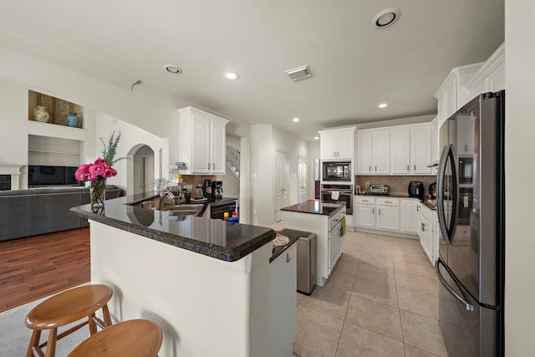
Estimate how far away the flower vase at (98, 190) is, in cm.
167.6
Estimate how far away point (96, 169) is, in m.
1.67
